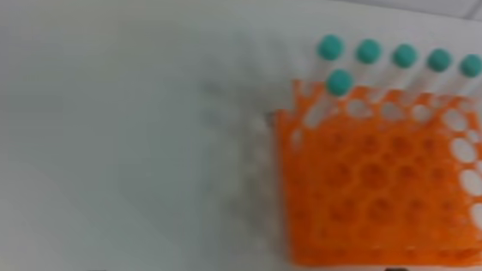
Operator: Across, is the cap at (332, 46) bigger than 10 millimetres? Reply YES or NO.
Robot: YES.
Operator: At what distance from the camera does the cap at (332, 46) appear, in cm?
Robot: 44.9 centimetres.
